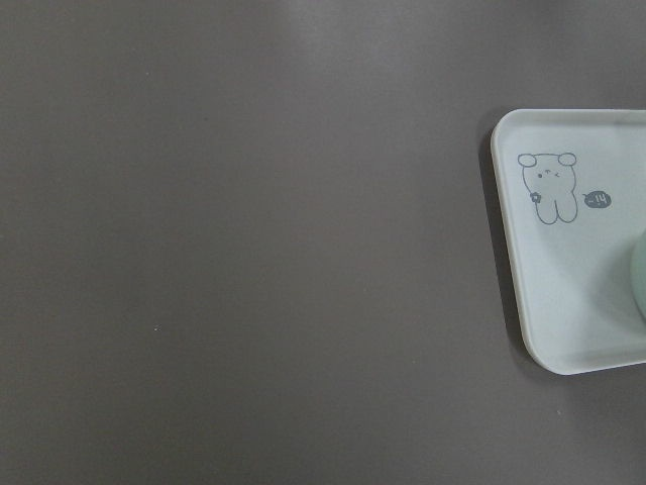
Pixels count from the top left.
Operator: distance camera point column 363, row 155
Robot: 37 cm
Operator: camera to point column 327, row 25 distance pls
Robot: 39 cm
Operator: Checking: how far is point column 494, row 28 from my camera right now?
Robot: 42 cm
